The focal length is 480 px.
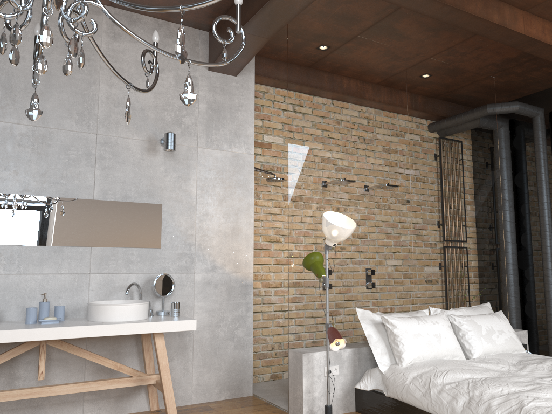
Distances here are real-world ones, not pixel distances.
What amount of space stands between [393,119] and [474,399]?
106 inches

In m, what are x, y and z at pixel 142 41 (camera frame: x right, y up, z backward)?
(-0.50, 0.62, -1.79)

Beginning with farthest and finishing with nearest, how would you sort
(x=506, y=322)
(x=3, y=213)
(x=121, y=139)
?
(x=506, y=322)
(x=121, y=139)
(x=3, y=213)

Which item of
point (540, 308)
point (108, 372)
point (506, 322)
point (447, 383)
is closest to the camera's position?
point (447, 383)

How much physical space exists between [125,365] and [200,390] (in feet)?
2.61

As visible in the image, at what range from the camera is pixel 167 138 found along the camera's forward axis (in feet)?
13.0

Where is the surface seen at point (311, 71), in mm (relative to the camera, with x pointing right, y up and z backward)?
(315, 1206, -4271)

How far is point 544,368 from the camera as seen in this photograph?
3.61 meters

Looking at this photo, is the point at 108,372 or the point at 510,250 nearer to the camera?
the point at 108,372

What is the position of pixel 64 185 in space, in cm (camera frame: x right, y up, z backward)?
(-166, 17, -374)

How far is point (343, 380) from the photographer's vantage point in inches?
151

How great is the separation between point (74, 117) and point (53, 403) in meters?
2.20

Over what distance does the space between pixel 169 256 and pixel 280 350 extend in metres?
1.71

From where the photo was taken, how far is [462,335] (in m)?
4.12

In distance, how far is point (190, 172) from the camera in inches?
168

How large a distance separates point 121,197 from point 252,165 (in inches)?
50.0

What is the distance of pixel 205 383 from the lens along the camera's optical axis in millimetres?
4127

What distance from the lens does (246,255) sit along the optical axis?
4452 millimetres

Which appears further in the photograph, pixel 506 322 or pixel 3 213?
pixel 506 322

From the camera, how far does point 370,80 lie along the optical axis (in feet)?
15.1

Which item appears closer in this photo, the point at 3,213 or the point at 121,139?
the point at 3,213

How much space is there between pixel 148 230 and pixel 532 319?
4.81m

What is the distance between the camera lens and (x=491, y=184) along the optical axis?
5.35 meters
